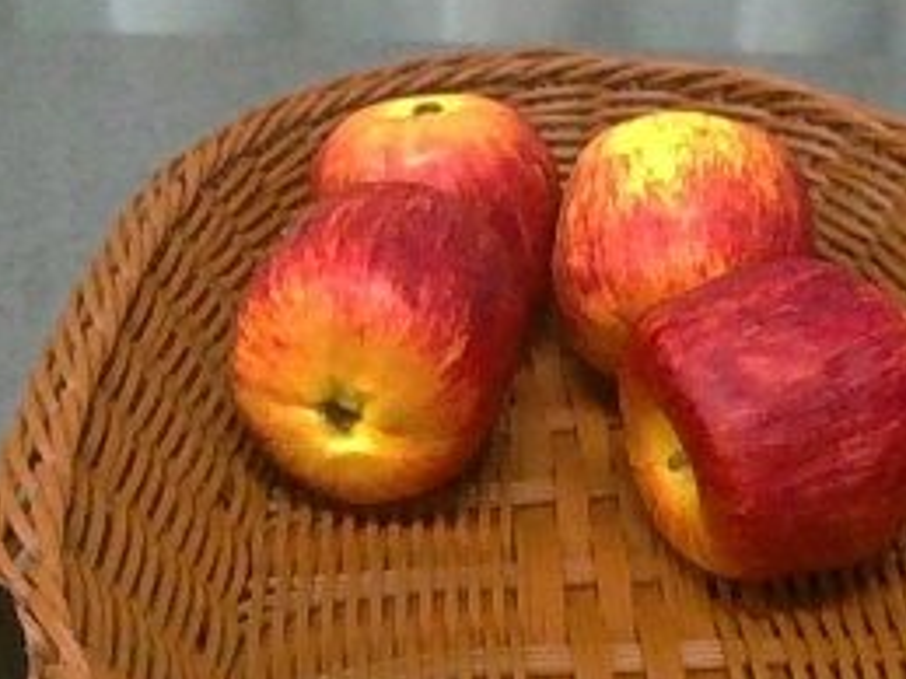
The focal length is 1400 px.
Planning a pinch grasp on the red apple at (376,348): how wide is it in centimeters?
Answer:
6.4
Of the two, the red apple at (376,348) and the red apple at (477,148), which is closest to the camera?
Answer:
red apple at (376,348)
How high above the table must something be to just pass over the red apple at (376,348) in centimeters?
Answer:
7.9
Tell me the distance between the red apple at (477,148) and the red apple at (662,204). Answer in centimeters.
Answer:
5.8
